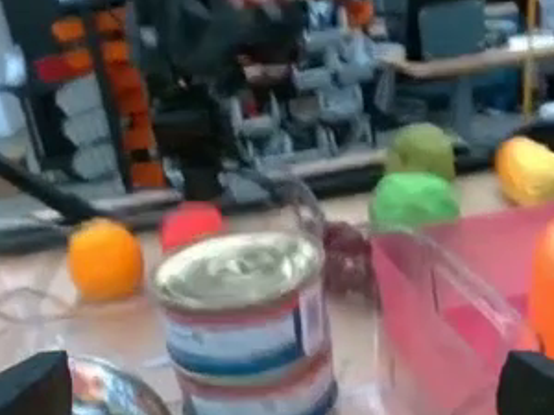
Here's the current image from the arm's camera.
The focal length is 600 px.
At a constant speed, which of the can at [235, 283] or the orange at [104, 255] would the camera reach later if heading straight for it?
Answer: the orange
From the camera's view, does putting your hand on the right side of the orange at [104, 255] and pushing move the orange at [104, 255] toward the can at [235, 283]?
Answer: no
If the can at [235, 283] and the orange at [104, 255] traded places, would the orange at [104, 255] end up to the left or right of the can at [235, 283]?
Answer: right
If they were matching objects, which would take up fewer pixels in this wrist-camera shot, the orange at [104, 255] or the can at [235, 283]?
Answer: the orange
